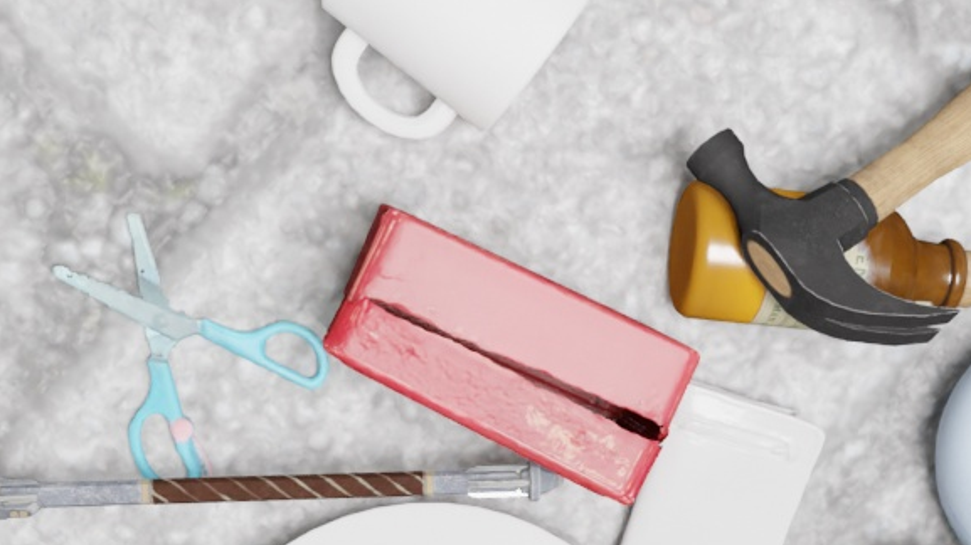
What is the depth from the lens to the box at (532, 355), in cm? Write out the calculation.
Edges: (349, 279), (668, 431)
Real size parallel to the image plane ≈ 16.4 cm
Size in pixels = √((668 - 349)² + (431 - 279)²) = 353 px
Focal length ≈ 1540 px
Distance from the camera = focal length × real size / size in pixels = 1540 × 16.4 / 353 = 71.5 cm
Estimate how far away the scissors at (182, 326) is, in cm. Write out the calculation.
Edges: (55, 266), (203, 475)
Real size parallel to the image plane ≈ 12.2 cm
Size in pixels = √((203 - 55)² + (475 - 266)²) = 256 px
Distance from the camera = focal length × real size / size in pixels = 1540 × 12.2 / 256 = 73.4 cm
